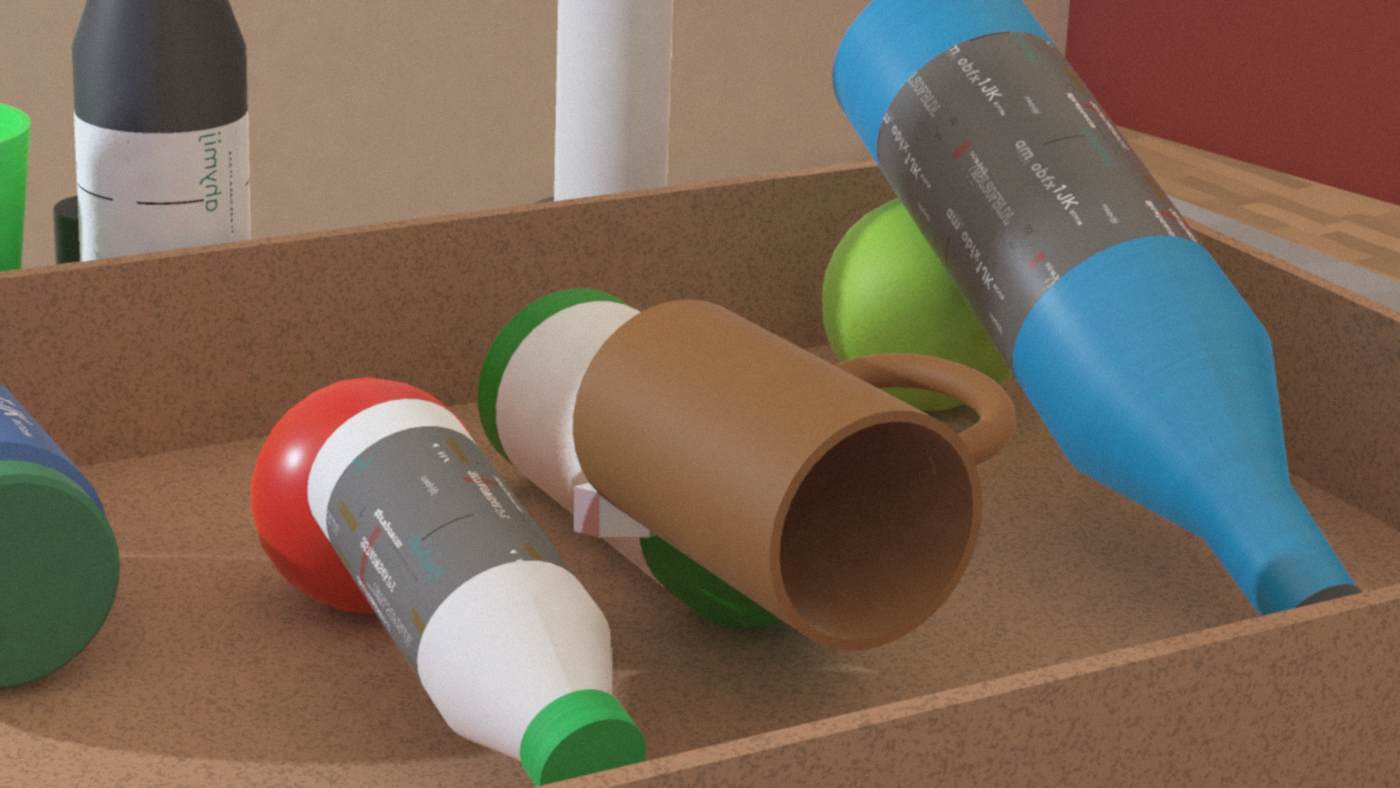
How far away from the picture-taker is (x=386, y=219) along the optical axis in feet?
12.867

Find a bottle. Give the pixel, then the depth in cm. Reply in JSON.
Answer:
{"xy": [472, 591], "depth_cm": 74.8}

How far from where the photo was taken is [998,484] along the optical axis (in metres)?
0.997

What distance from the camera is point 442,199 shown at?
156.78 inches

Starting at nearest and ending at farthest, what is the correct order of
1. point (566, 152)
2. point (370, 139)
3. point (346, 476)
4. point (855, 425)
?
1. point (855, 425)
2. point (346, 476)
3. point (566, 152)
4. point (370, 139)

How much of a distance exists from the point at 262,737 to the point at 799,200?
0.375m

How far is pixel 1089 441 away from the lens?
2.952 ft

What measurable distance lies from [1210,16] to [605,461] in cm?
397.2

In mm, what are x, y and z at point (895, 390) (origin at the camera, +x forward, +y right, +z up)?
(1036, 71, 1)

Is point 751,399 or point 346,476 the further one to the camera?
point 346,476

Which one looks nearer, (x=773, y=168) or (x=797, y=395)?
(x=797, y=395)

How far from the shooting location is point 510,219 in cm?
103.3

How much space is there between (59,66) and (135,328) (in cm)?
261.1

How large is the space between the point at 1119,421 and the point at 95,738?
1.074 feet

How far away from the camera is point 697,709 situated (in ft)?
2.723

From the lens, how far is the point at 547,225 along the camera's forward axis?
1042mm

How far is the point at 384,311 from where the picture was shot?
102.0cm

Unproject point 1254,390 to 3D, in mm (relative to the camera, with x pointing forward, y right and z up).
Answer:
(887, 174, 1)
